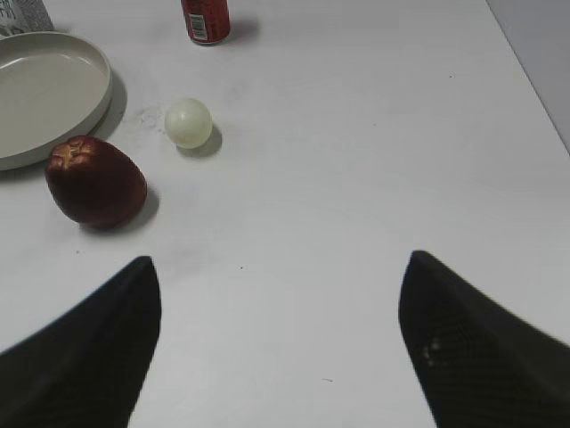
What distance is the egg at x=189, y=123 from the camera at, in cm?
About 41.0 cm.

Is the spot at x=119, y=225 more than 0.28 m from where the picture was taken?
Yep.

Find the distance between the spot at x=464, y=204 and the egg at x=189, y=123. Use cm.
About 26.1 cm.

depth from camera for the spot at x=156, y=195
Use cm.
About 41.2 cm.

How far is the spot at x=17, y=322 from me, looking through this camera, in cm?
About 34.0 cm.

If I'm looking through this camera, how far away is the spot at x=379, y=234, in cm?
About 37.3 cm.

